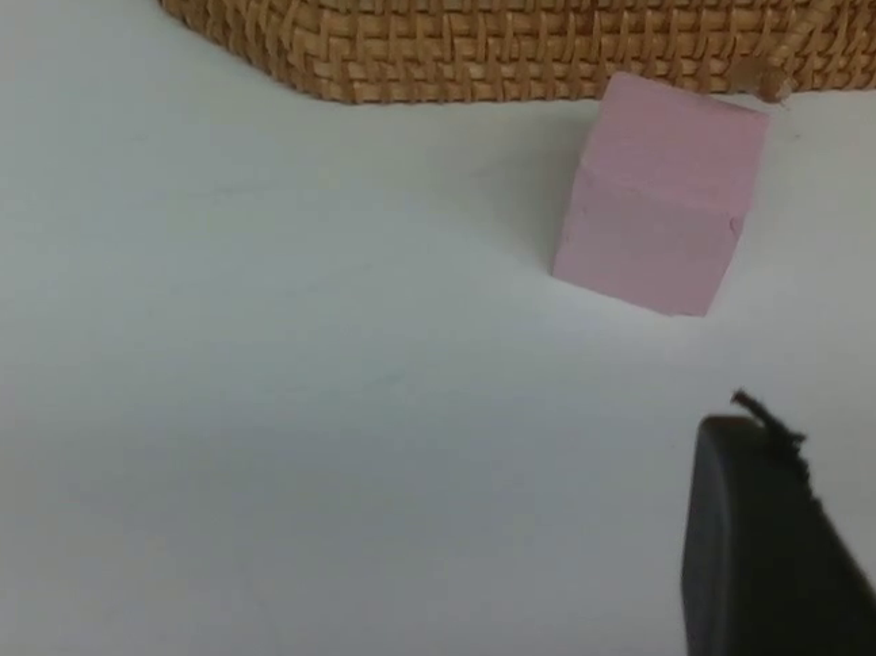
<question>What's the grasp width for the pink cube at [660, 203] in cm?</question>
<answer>3.4cm</answer>
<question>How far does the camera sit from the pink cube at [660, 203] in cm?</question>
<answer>24.5cm</answer>
